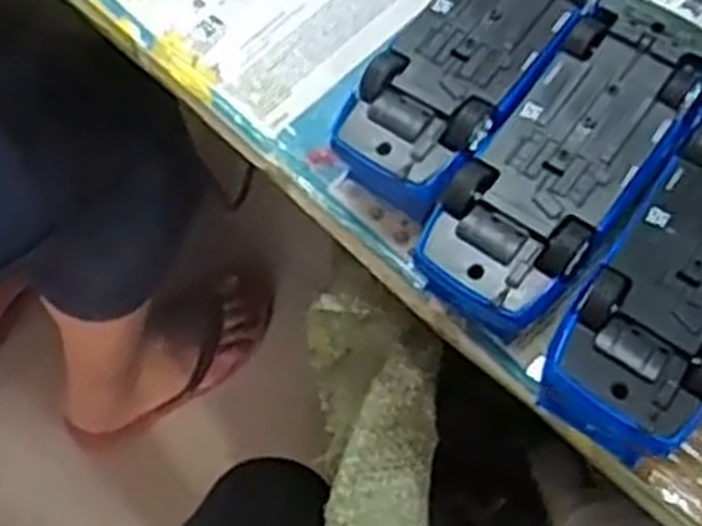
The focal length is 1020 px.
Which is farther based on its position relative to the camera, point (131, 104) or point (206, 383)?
point (206, 383)

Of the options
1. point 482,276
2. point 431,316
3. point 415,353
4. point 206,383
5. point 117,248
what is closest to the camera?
point 482,276

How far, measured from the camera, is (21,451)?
3.608ft

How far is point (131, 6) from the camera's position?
0.443 m

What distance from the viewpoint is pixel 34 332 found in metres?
1.147

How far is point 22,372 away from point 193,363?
0.663 feet

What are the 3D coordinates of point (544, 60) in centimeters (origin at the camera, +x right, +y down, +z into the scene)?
(7.0, -7.4, 37.1)

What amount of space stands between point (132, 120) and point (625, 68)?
38.9 centimetres

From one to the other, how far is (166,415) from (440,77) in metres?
0.803

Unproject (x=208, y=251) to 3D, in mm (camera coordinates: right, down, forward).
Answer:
(-155, -13, 1094)

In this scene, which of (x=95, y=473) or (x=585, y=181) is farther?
(x=95, y=473)

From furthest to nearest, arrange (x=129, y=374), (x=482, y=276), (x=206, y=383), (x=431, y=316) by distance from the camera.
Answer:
1. (x=206, y=383)
2. (x=129, y=374)
3. (x=431, y=316)
4. (x=482, y=276)

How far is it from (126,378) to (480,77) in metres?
0.708

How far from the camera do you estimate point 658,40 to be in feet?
1.201

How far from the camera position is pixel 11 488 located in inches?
42.78

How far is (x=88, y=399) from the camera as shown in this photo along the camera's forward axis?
991 millimetres

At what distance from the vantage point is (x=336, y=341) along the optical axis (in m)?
0.465

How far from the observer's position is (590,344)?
1.055 ft

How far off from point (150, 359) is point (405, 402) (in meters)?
0.689

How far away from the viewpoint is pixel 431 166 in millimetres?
360

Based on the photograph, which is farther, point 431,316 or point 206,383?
point 206,383

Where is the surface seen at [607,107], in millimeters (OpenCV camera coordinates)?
(90, -55, 360)
